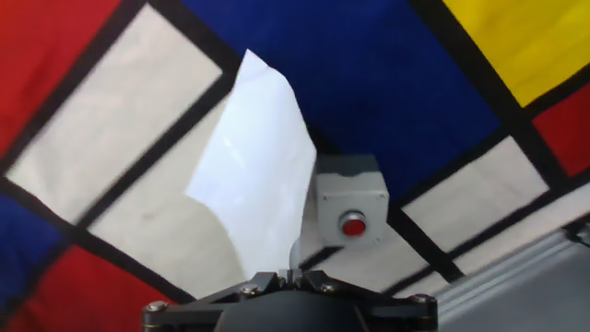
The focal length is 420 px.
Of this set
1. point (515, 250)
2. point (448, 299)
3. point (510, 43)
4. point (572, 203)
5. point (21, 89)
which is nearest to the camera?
point (510, 43)

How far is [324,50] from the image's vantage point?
43.9 cm

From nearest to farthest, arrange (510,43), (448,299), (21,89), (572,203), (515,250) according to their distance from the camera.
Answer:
(510,43) < (21,89) < (572,203) < (515,250) < (448,299)

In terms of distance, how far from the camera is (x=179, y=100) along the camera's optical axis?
46.8cm

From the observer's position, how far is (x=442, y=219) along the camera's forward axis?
0.55 meters

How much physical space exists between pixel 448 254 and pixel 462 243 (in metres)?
0.03

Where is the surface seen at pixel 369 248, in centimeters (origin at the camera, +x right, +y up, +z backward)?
(9.8, -11.9, -57.5)

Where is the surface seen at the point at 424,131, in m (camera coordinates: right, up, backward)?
(0.147, 0.036, -0.484)

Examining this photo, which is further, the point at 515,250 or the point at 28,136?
the point at 515,250

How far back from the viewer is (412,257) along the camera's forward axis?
58.1cm

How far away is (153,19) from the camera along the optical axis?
42.5cm

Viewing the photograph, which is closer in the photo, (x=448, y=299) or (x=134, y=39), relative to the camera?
(x=134, y=39)

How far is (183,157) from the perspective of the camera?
50.5cm

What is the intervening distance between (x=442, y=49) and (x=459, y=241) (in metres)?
0.27

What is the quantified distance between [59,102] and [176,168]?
14.6 centimetres

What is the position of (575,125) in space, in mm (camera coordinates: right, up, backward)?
(317, 41, -477)

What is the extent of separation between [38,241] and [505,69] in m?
0.62

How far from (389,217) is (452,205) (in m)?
0.08

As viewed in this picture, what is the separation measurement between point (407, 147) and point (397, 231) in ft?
0.42

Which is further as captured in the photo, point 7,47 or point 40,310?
point 40,310

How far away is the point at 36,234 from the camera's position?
1.844 ft

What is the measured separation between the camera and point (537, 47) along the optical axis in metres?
0.43

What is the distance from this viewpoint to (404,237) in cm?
56.3
